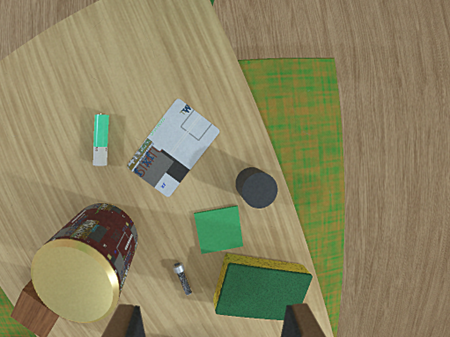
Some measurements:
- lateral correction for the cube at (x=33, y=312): Left 8 in
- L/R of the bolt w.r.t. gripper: Left
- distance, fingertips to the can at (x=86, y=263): 4 in
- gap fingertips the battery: 8 in
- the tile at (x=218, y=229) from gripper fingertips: 7 in
